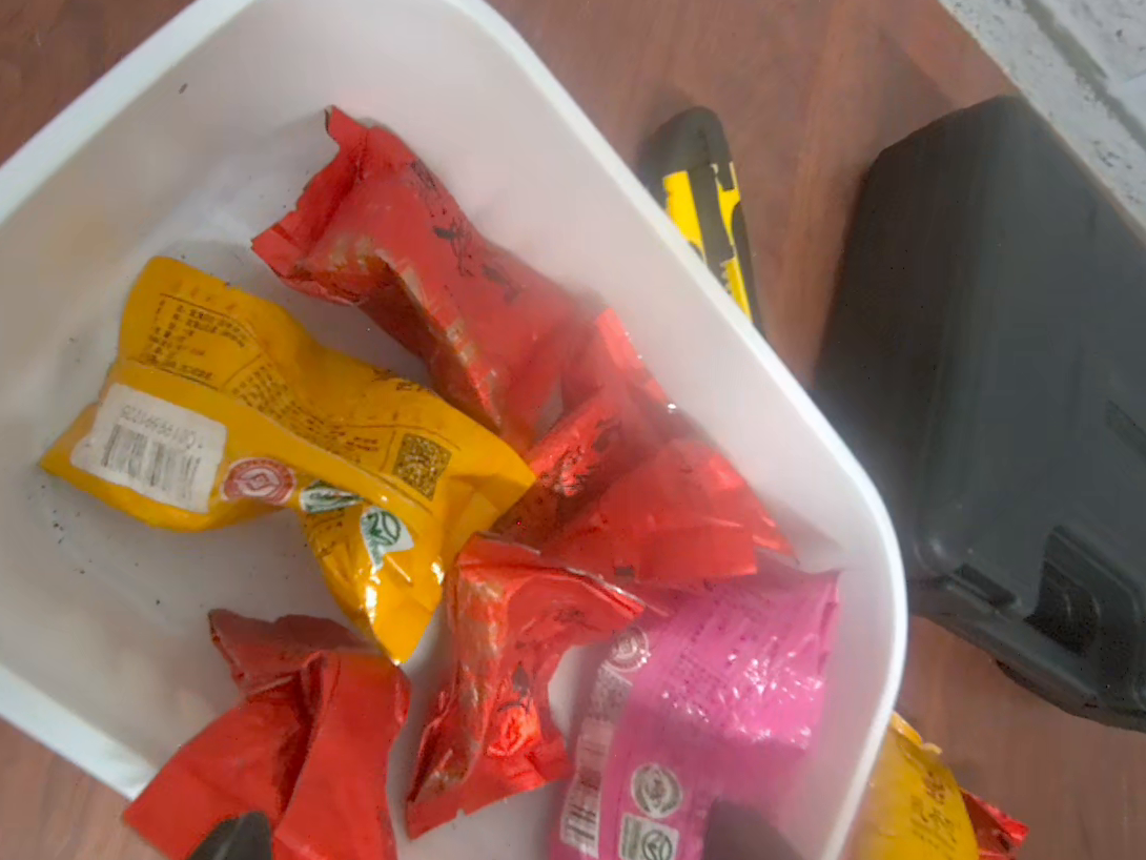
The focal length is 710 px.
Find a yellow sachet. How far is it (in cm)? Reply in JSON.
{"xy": [239, 422], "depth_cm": 14.9}
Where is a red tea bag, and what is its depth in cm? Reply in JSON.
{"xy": [379, 246], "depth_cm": 16.9}
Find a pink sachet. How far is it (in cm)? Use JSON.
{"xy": [701, 711], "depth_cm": 21.5}
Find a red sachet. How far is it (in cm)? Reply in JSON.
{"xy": [526, 610], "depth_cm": 17.3}
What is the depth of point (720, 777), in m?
0.200
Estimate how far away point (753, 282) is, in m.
0.296
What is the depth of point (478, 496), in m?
0.168
